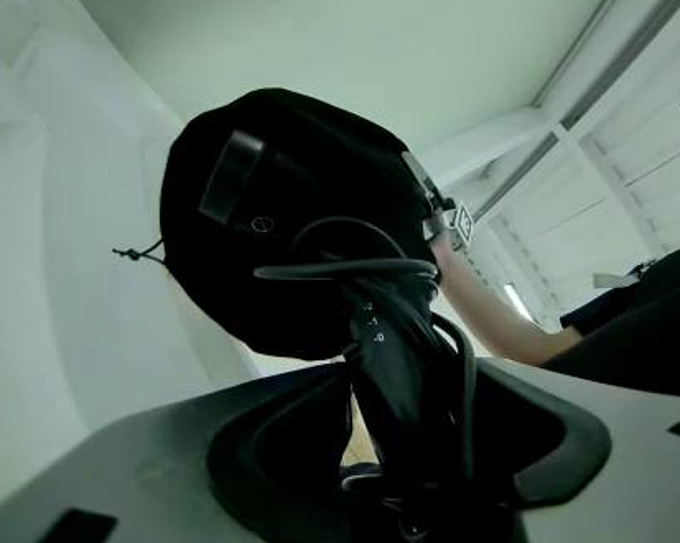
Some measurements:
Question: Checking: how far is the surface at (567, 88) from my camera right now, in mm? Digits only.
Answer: 845

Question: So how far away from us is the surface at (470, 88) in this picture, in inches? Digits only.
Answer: 31.1

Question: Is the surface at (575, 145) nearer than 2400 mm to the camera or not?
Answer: yes

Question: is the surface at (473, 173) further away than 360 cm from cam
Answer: no

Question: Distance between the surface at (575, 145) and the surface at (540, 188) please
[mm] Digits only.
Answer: 795

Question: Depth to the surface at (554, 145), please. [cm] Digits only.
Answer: 129.9

